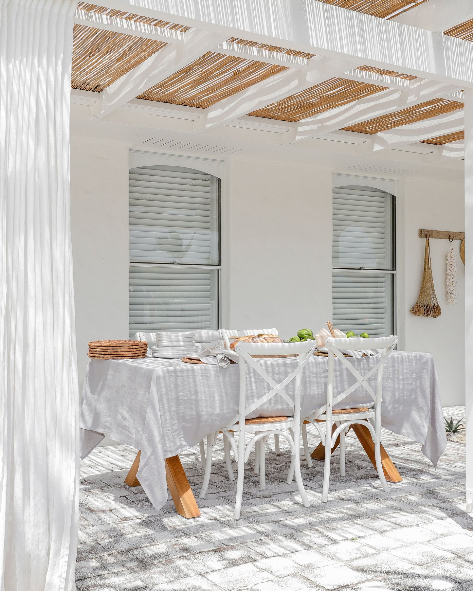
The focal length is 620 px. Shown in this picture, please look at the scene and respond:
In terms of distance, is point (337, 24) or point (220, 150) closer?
point (337, 24)

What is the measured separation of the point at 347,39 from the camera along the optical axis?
2797 mm

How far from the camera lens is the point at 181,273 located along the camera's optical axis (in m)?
5.68

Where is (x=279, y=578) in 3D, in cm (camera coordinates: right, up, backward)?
(17, -113, -247)

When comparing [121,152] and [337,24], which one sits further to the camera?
[121,152]

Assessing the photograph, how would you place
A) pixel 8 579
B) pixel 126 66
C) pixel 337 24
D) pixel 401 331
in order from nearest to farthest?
pixel 8 579 < pixel 337 24 < pixel 126 66 < pixel 401 331

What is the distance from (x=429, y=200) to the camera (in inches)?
269

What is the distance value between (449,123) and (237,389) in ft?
10.1

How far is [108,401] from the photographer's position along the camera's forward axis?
3498 millimetres

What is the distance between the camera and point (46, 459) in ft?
6.82

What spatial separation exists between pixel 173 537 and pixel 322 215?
399 cm

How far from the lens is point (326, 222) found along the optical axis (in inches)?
246

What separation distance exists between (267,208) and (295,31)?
129 inches

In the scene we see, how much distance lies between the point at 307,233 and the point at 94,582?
4284 millimetres

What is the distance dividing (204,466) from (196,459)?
0.25 m

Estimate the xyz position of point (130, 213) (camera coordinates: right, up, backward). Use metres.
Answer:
(-0.94, 0.72, -5.42)

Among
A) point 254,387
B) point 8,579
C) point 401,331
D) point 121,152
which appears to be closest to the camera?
point 8,579

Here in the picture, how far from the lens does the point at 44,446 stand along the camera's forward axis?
2066 millimetres

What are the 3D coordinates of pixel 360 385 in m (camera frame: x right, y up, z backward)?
(0.73, -0.53, -3.62)

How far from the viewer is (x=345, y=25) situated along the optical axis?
110 inches

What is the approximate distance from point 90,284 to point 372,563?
3.31 meters

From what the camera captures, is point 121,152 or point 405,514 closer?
point 405,514

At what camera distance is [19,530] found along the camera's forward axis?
2008 millimetres
